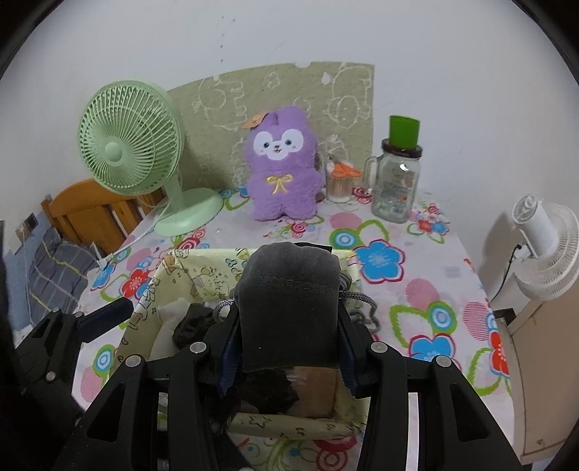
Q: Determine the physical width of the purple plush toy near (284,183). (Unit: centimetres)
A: roughly 11.8 cm
